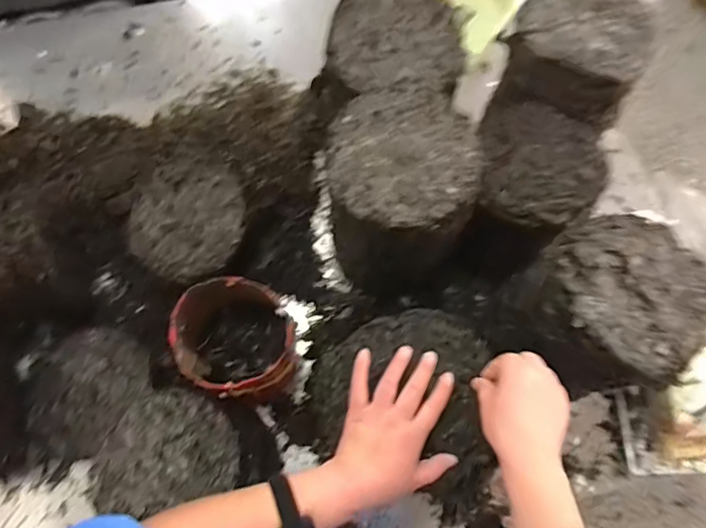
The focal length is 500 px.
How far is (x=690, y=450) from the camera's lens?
2.646 feet

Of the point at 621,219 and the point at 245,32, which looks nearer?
the point at 621,219

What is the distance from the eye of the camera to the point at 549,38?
74.0 centimetres

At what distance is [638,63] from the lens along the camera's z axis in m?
0.718

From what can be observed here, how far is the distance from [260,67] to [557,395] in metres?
0.871

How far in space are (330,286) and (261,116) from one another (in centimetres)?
38.2

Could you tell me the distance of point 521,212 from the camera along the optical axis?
28.30 inches

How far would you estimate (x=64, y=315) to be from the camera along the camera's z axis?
0.899 meters

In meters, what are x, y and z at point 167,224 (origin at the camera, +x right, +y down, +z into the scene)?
(-0.309, -0.066, 0.835)

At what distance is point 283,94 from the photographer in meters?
1.040

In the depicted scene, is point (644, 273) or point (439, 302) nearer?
point (644, 273)

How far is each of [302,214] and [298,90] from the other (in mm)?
285

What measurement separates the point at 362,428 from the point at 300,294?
0.397m

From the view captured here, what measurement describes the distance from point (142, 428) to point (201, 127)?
0.574 metres

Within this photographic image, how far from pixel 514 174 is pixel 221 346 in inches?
20.87

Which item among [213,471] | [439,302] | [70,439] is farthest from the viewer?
[439,302]

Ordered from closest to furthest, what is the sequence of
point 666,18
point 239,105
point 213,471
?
1. point 213,471
2. point 239,105
3. point 666,18

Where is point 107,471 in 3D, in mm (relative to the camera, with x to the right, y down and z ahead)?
(-320, 271, 655)

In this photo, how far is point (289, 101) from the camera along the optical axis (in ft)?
3.391

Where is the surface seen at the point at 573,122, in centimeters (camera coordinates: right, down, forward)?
(33.4, -21.4, 76.2)

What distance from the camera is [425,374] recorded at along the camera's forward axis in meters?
0.568

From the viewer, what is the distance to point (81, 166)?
3.027ft

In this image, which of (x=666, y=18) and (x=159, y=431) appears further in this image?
(x=666, y=18)
